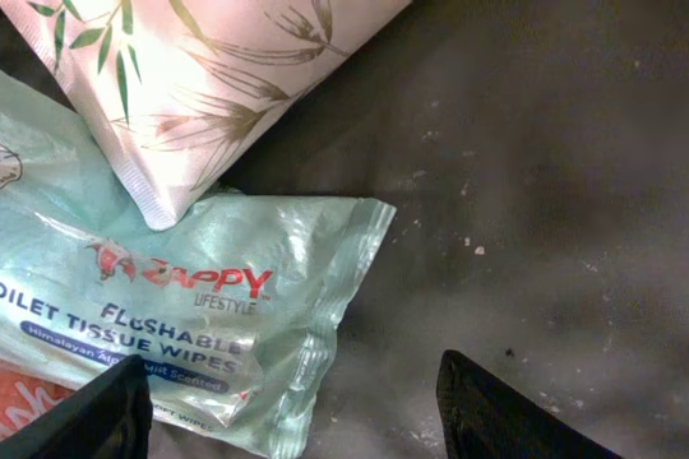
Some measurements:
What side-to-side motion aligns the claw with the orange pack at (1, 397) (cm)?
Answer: 7.8 cm left or so.
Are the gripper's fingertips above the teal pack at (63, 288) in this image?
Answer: No.
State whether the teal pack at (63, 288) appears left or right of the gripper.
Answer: Left!
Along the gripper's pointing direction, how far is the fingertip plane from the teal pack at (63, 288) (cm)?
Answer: 1.6 cm along the approach axis.
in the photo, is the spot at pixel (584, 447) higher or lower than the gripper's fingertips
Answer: The spot at pixel (584, 447) is lower in the photo.
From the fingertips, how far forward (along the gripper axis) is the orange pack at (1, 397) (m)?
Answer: About 0.008 m.
